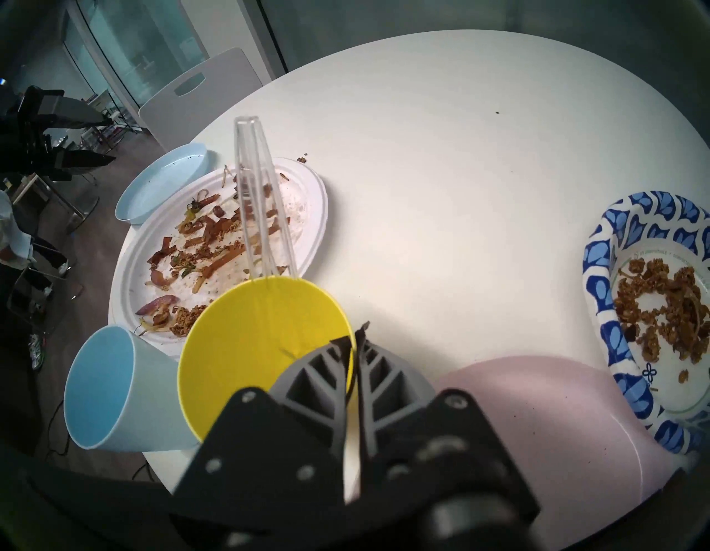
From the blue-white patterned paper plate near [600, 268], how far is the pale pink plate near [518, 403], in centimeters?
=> My estimate is 8.8 cm.
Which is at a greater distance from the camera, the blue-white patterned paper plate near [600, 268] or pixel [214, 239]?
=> Looks like pixel [214, 239].
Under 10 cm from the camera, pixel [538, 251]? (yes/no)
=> no
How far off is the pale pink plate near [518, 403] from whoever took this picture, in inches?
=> 5.5 in or so.
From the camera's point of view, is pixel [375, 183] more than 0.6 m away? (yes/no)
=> no
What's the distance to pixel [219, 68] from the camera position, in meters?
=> Depth: 0.845 m.
